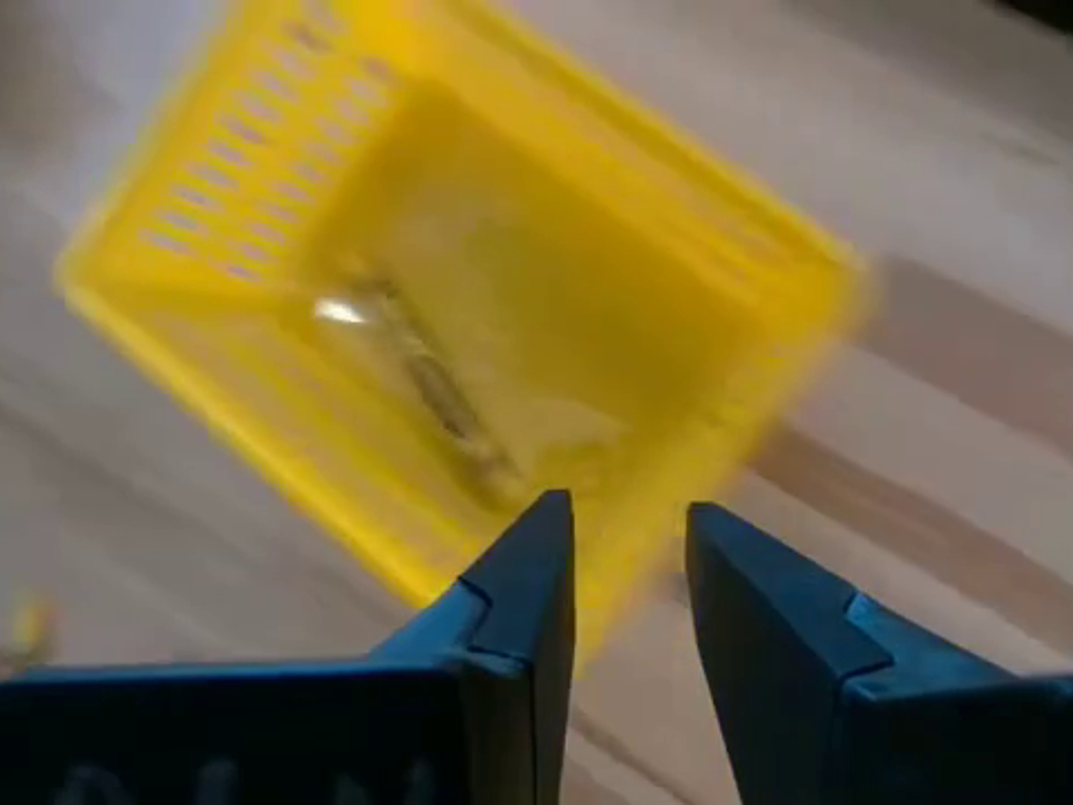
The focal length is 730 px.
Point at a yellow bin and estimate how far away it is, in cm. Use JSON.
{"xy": [454, 314], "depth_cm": 21.2}
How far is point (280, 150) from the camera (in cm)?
19.8
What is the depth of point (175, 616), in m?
0.229
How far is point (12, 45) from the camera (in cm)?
24.1
